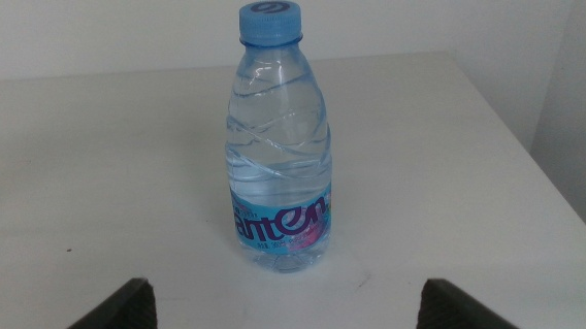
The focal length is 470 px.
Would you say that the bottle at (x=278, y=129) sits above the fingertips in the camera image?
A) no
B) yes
B
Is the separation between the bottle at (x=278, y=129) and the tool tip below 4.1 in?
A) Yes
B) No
B
